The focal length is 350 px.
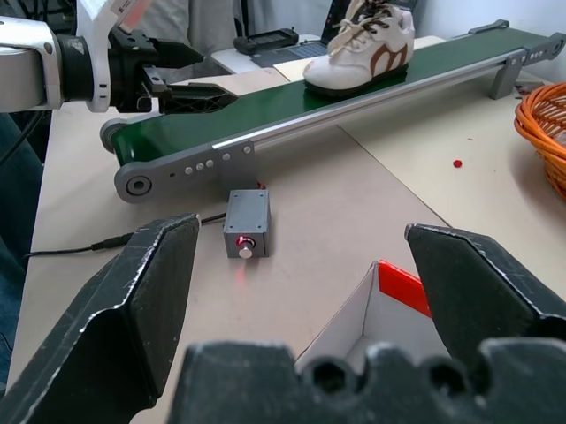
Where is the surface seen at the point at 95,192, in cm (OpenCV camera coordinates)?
(-21.3, -2.2, 39.3)

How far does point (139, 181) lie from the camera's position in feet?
0.989

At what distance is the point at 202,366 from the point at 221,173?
0.303m

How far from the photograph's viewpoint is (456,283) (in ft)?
0.260

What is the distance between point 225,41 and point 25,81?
37.31 inches

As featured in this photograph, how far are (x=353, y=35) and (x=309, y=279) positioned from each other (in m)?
0.276

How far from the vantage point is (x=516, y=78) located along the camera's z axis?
52.1 centimetres

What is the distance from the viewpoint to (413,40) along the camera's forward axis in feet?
1.375

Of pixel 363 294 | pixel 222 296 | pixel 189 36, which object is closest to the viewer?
pixel 363 294

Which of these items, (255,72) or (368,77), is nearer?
(368,77)

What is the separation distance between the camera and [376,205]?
1.185 feet

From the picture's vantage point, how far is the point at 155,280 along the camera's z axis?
0.068 m

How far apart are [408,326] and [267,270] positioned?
5.15 inches

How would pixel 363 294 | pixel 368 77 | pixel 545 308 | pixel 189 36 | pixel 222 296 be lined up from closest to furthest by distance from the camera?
pixel 545 308 → pixel 363 294 → pixel 222 296 → pixel 368 77 → pixel 189 36

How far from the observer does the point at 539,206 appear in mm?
350

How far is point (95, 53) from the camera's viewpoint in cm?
25.3

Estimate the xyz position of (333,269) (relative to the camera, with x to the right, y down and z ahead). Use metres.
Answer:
(0.045, 0.051, 0.302)

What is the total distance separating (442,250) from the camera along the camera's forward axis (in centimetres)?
8.5

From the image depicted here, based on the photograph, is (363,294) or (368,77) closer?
(363,294)

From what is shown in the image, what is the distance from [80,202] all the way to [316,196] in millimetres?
260

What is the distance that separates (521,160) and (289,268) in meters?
0.317

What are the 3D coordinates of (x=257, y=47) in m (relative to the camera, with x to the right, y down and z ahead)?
(-0.071, -0.478, 1.004)

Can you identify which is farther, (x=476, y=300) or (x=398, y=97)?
(x=398, y=97)
